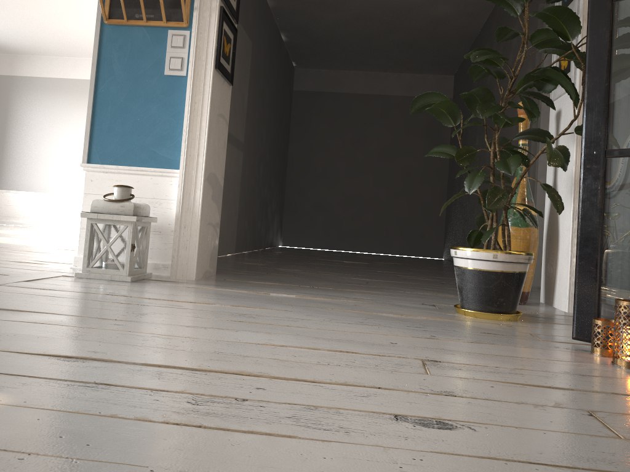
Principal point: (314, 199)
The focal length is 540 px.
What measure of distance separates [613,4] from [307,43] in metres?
6.31

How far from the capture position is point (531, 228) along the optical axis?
9.59ft

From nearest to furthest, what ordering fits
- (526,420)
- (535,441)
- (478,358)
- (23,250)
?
(535,441) < (526,420) < (478,358) < (23,250)

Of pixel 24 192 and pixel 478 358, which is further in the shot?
pixel 24 192

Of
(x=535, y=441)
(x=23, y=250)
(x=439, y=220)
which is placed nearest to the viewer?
(x=535, y=441)

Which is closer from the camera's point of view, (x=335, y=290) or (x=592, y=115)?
(x=592, y=115)

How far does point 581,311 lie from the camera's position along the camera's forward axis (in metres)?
1.88

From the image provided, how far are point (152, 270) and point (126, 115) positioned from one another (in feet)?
2.89

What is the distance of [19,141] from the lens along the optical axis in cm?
950

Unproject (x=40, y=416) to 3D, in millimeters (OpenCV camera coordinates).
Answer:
(-431, 343, 856)

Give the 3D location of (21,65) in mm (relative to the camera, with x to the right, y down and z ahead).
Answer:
(-5160, -2350, 9581)

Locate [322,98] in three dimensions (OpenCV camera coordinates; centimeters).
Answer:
(13, -168, 908)

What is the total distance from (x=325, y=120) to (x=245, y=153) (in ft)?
11.1

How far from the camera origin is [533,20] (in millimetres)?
4588

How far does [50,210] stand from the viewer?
9.37 metres

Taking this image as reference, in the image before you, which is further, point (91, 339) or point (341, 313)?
point (341, 313)

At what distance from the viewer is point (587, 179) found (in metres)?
1.90

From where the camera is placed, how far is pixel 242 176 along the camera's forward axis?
5.85 metres

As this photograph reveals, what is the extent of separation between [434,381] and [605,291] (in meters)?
0.93

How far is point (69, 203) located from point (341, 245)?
4.71 m

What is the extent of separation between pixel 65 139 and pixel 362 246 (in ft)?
17.8

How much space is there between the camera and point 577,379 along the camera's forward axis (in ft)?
4.46

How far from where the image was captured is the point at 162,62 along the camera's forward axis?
307 centimetres
